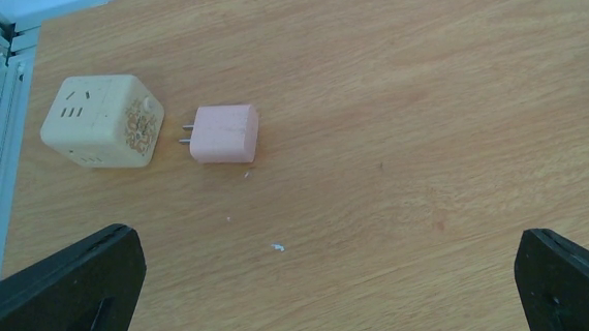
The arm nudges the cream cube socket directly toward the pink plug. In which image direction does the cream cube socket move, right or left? right
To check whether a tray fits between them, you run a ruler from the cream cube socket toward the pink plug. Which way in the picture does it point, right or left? right
